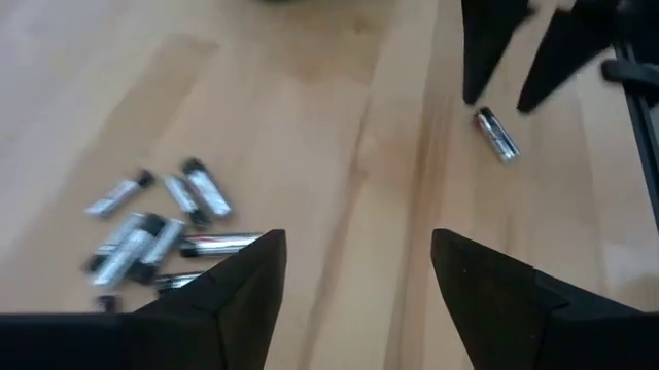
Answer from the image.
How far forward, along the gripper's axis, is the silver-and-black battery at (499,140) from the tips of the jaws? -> about 17.0 cm
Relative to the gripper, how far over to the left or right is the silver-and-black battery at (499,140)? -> right: 12.5 cm
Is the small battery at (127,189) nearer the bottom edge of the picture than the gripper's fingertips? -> no
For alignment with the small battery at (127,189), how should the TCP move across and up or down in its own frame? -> left: 14.8 cm, down: 2.1 cm
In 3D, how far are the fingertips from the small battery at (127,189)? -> about 18.6 cm
